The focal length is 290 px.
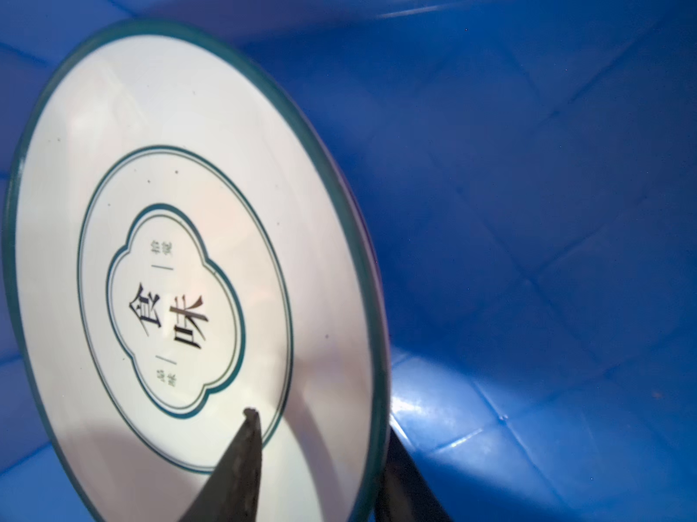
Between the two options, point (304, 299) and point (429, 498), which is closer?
point (429, 498)

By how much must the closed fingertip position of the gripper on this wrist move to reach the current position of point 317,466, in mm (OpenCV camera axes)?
(2, 11, -2)

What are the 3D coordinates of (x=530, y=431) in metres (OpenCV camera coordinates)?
(0.064, 0.057, 0.113)

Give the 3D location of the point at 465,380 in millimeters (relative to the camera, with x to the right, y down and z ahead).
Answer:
(43, 43, 117)

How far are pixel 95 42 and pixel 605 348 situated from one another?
0.202 m

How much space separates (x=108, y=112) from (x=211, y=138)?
5.4 centimetres

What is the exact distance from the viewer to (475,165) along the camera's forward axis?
0.350ft

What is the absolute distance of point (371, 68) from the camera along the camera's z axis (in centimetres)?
11.0

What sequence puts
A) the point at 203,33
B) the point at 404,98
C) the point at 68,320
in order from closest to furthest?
1. the point at 203,33
2. the point at 404,98
3. the point at 68,320

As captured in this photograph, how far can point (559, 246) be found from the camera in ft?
0.340

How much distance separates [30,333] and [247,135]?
0.167 metres

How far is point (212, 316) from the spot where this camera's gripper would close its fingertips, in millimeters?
52

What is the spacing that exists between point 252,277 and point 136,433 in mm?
105

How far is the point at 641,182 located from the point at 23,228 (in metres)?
0.254

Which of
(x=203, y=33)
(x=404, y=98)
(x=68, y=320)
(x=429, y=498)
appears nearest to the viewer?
(x=429, y=498)

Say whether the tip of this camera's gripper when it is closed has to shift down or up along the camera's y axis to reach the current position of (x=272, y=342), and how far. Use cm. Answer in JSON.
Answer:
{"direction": "up", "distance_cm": 2.4}

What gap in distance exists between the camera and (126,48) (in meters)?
0.094

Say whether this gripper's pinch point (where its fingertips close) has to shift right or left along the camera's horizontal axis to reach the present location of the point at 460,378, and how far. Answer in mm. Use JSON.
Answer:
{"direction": "right", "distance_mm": 54}

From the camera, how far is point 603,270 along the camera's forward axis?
0.333ft

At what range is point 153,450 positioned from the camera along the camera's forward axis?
0.415 ft

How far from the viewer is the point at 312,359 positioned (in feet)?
0.298

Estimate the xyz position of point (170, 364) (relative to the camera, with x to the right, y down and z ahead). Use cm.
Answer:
(-7.7, 4.2, 11.8)

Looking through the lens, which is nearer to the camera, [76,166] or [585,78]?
[585,78]

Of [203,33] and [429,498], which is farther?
[203,33]

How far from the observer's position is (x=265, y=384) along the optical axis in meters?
0.100

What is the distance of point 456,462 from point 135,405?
14.5 cm

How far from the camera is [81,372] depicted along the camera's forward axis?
5.39 inches
